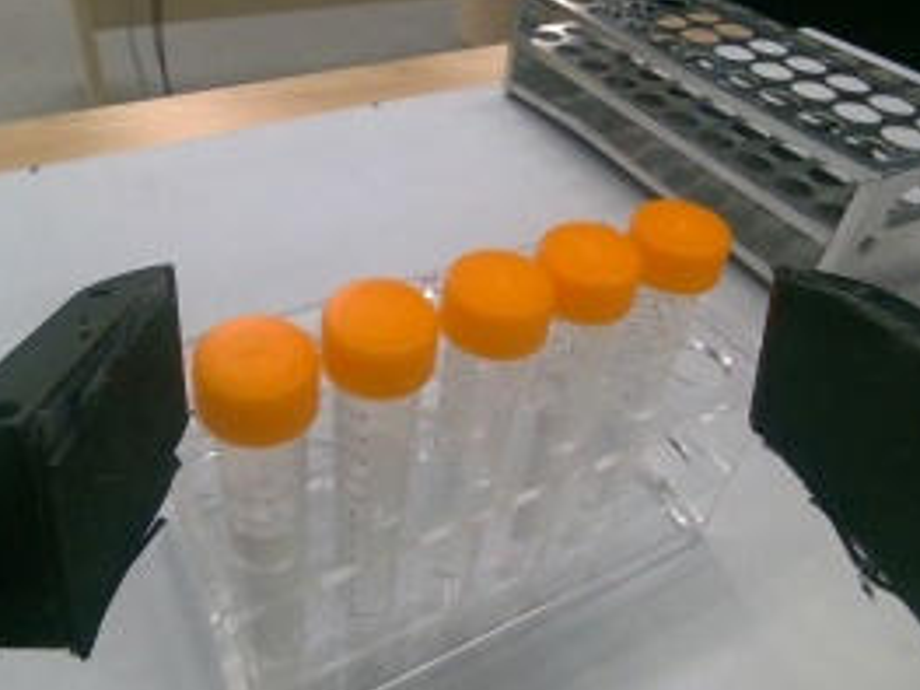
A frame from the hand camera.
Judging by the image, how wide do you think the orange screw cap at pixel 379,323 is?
1.9 cm.
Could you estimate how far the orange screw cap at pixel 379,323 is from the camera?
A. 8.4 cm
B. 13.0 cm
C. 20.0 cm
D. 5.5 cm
B.
